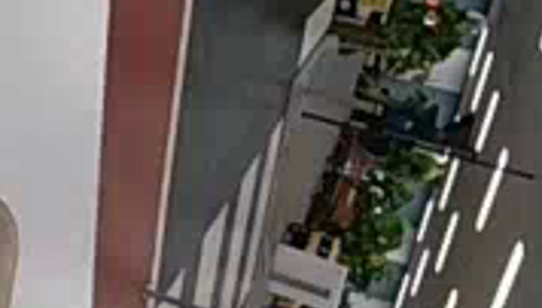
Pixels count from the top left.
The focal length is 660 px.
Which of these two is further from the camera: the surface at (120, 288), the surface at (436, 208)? The surface at (436, 208).
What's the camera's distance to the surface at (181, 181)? 3.73 m.
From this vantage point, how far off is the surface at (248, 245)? 6.37 m.
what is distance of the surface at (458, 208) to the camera 10.19 m.
